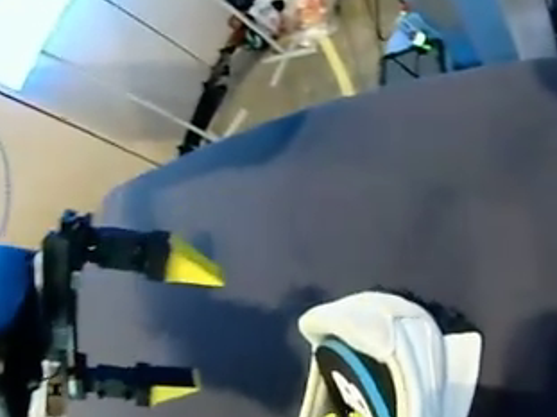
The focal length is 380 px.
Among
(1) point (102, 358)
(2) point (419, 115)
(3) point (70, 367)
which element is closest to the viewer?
(3) point (70, 367)

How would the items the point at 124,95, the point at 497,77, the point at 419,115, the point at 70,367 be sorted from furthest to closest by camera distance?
1. the point at 124,95
2. the point at 419,115
3. the point at 497,77
4. the point at 70,367

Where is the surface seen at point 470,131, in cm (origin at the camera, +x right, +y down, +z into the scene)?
(16.0, -7.2, 29.2)

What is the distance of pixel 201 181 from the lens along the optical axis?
57.3 cm

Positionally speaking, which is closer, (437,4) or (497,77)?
(497,77)

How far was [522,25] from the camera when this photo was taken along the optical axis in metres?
0.51

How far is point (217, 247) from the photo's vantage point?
18.84 inches

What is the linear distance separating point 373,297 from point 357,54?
1735mm

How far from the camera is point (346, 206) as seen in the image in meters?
0.35

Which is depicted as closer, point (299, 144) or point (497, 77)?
point (497, 77)

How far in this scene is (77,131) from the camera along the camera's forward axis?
6.148 feet

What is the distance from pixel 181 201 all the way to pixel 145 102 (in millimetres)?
1820

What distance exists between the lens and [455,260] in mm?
260

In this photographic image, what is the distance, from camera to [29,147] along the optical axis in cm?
167.1

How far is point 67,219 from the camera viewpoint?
187mm

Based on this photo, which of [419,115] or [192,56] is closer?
[419,115]

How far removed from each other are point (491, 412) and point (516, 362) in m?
0.04

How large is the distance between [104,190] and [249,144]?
1.77 meters

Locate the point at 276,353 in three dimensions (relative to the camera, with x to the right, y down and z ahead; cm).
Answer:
(-0.4, 13.9, 34.7)

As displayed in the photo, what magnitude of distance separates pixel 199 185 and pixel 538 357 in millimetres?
496

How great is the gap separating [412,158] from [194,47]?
246.7cm

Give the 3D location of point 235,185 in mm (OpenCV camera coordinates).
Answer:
(-57, -32, 502)

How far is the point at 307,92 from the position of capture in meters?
1.82
